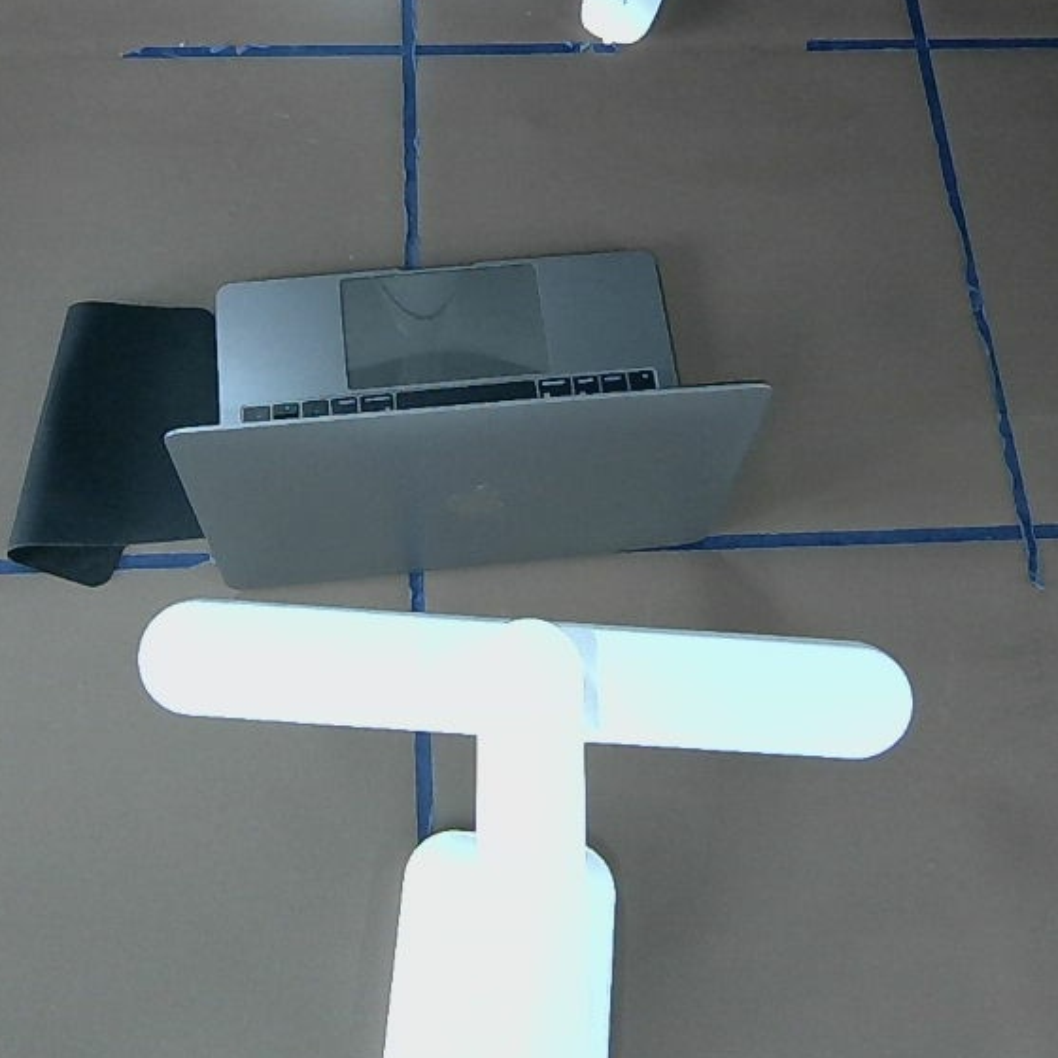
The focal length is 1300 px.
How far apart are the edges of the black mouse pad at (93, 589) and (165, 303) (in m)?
0.198
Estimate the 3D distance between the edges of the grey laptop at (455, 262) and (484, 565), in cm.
21.6
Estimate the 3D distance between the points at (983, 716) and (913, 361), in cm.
24.4
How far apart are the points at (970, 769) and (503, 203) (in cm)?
48.8
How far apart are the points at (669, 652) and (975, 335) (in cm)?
54.6
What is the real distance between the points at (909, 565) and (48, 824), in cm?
55.3
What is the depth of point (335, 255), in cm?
92.3
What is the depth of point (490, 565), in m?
0.835
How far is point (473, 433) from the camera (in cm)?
66.1
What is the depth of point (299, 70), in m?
0.981
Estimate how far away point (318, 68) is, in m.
0.984
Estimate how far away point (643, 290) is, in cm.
91.2
